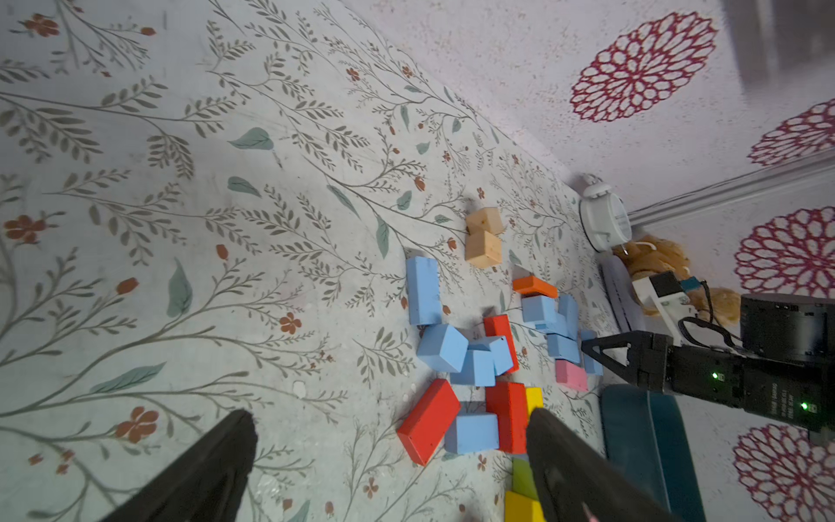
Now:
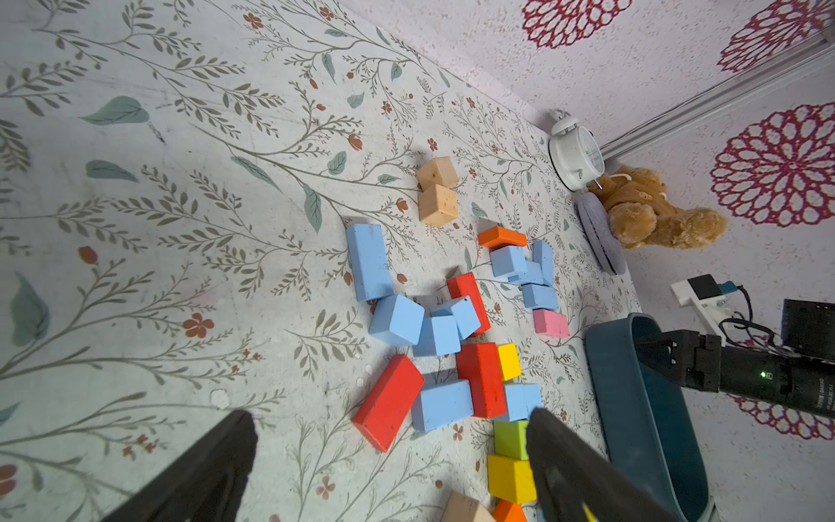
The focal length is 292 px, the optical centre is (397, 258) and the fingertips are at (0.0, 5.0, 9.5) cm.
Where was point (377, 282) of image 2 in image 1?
[430, 310]
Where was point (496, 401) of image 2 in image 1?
[521, 439]
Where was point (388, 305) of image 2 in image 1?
[438, 332]
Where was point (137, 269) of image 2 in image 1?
[253, 269]
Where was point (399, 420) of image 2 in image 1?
[437, 439]
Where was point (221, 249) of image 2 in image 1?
[312, 261]
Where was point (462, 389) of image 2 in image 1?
[491, 421]
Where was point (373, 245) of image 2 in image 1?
[429, 277]
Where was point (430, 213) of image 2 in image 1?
[477, 255]
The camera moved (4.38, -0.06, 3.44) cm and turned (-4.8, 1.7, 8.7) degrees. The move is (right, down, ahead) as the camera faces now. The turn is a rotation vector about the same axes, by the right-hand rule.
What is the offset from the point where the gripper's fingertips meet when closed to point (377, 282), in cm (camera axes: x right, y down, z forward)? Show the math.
Same point in image 1: (430, 310)
Lens distortion: small
With the camera's turn undone = (430, 310) rotated by (4.8, -1.7, -8.7) degrees = (427, 280)
Disparity in x = 427 − 377 = 50 px
Pixels from centre = 427 − 397 = 30 px
Depth = (focal length × move right − pixels from centre × move ahead) ÷ disparity = (292 × 4.38 − 30 × 3.44) ÷ 50 = (1278.96 − 103.2) ÷ 50 = 1175.76 ÷ 50 = 23.5 cm
Right of the camera = (x − centre x) × depth ÷ focal length = (377 − 397) × 23.5 ÷ 292 = -1.6 cm
Down from the camera = (y − centre y) × depth ÷ focal length = (282 − 258) × 23.5 ÷ 292 = 1.9 cm
From the fingertips = (right, down, depth) − fingertips = (-1.6, 1.9, 23.5) − (0.0, 5.0, 9.5) = (-1.6, -3.1, 14.0) cm
Would the fingertips close on that exact spot? no
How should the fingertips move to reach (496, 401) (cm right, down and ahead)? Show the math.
Same point in image 1: (521, 439)
Lens distortion: small
With the camera's turn undone = (521, 439) rotated by (4.8, -1.7, -8.7) degrees = (528, 386)
Disparity in x = 528 − 496 = 32 px
Pixels from centre = 528 − 397 = 131 px
Depth = (focal length × move right − pixels from centre × move ahead) ÷ disparity = (292 × 4.38 − 131 × 3.44) ÷ 32 = (1278.96 − 450.64) ÷ 32 = 828.32 ÷ 32 = 25.9 cm
Right of the camera ≈ 8.9 cm
Down from the camera ≈ 11.9 cm
From the fingertips = (right, down, depth) − fingertips = (8.9, 11.9, 25.9) − (0.0, 5.0, 9.5) = (8.9, 6.9, 16.4) cm
Would the fingertips close on that exact spot? no
